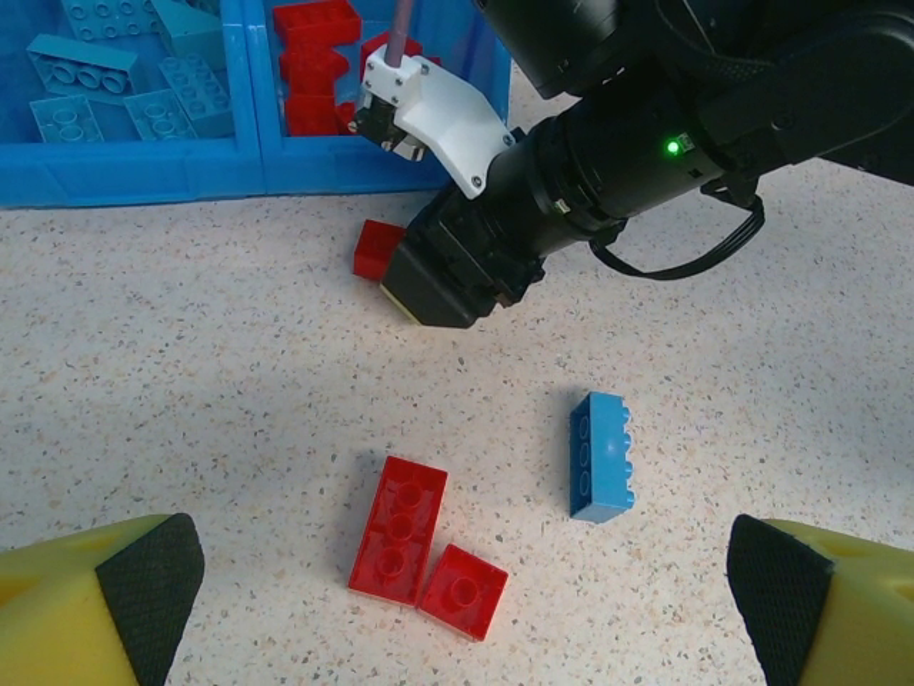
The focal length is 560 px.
Suppose a robot must pull the blue brick at 600,455, not push it, so it lines up with the image centre. Which side of the blue brick at 600,455 should the gripper hold, right or left?
Answer:
Left.
If a marble started at the blue brick at 600,455 and rolled straight toward the left edge of the photo, would it cross the photo's centre line?
Answer:
Yes.
